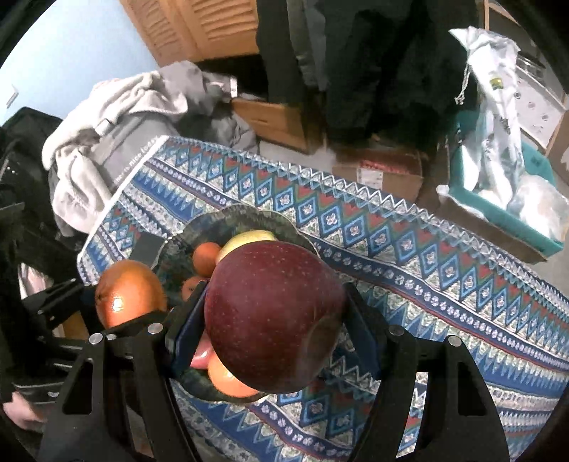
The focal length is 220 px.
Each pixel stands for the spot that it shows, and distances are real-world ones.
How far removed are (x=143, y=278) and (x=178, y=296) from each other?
0.179m

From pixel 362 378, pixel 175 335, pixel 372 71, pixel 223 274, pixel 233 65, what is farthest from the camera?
pixel 233 65

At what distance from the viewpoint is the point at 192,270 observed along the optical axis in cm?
31.0

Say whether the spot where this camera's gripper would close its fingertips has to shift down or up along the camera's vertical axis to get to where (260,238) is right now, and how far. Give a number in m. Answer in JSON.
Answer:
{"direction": "up", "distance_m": 0.027}

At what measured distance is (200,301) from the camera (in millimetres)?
93

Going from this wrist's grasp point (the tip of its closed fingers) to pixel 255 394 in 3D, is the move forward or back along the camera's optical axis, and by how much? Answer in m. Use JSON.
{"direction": "forward", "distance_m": 0.038}

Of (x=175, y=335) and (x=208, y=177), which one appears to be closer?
(x=175, y=335)

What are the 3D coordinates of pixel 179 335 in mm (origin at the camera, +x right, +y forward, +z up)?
(-36, 71, -40)

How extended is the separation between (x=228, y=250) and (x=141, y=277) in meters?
0.115

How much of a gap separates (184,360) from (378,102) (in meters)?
0.567

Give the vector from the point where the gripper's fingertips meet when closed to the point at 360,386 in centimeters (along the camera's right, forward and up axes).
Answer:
(8.7, 4.1, -12.4)

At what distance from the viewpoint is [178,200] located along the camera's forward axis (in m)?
0.368

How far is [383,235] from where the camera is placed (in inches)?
9.64

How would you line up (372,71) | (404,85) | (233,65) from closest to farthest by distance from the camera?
(372,71)
(404,85)
(233,65)

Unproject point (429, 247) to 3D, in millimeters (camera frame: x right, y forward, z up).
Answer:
(180, 211, -21)

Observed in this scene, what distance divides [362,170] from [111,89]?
73.2cm

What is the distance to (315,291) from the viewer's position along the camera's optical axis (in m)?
0.080

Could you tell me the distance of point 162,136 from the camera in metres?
0.467

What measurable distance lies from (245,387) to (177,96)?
0.676 meters

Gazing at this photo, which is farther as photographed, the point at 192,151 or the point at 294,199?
the point at 192,151

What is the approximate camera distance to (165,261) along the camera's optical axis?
289 mm

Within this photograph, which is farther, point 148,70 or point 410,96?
point 148,70

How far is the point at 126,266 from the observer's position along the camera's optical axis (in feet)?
0.446

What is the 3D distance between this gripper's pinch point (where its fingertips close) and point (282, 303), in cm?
5.7

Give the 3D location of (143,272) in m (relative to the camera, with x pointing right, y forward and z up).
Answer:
(-0.098, 0.140, -0.032)

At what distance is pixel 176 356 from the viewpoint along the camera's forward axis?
0.207 feet

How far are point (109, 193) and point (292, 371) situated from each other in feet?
1.790
